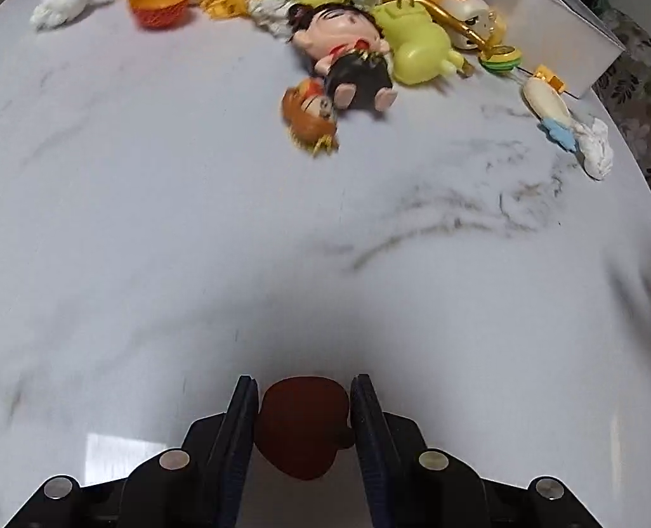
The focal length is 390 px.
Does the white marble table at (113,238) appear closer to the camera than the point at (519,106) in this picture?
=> yes
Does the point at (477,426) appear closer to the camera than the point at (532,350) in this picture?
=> yes
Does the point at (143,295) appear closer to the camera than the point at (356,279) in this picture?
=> yes
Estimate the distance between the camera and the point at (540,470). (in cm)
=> about 17.1 cm
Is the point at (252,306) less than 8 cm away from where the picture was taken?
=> no
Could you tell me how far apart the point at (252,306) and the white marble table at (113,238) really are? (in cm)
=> about 7.6 cm
